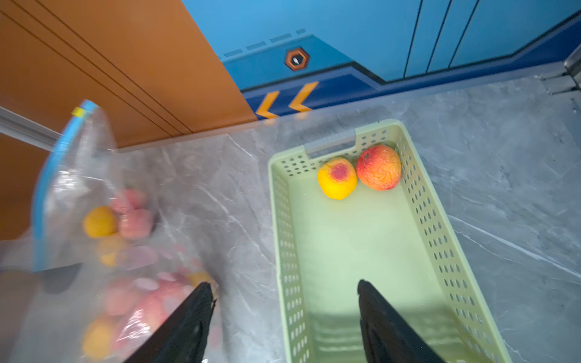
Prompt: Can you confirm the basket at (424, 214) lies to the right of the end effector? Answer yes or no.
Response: Yes

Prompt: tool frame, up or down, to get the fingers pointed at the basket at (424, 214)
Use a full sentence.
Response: In the gripper's frame, the vertical direction toward the basket at (424, 214) is down.

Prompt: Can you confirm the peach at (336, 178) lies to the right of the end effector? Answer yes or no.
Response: Yes

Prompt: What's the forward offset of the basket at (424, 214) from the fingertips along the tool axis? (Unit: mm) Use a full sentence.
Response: The approach-axis offset between the TCP and the basket at (424, 214) is 166 mm.

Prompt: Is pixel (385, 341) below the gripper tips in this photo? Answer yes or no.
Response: Yes.

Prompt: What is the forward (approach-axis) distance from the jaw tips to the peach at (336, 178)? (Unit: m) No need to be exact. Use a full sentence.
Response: Ignoring sideways offset, the peach at (336, 178) is ahead of the fingertips along the approach axis by 0.22 m.

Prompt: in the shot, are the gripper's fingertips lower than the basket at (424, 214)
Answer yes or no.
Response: Yes.

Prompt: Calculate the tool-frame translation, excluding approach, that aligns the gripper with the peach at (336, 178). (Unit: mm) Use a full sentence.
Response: In the end effector's frame, pointing the fingers straight at the peach at (336, 178) calls for a shift of 81 mm to the right and 56 mm down.

